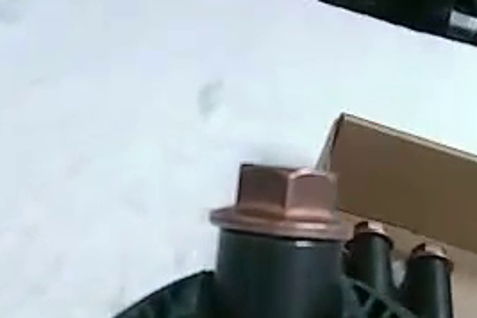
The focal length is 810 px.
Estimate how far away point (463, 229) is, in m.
0.370
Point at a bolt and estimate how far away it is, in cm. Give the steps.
Location: (279, 200)
Edges: (278, 237), (284, 169)
Apparent span = sqrt((284 - 278)**2 + (237 - 169)**2) = 68 px
Physical span ~ 1.0 cm
Depth = focal length * physical span / apparent span = 810 * 1.0 / 68 = 11.9 cm
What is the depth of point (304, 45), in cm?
46.5
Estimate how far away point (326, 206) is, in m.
0.126
